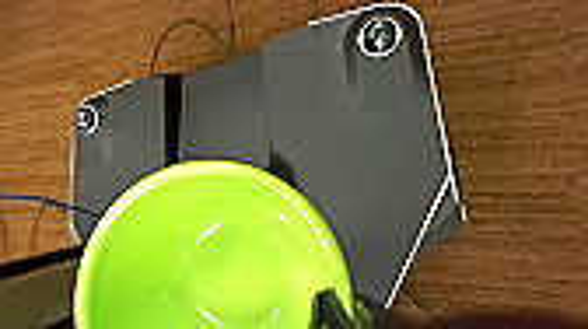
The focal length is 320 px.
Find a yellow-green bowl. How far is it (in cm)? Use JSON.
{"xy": [211, 250], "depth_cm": 15.7}
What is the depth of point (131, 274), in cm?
15.0
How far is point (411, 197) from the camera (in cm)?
38.2
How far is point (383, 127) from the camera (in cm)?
40.9
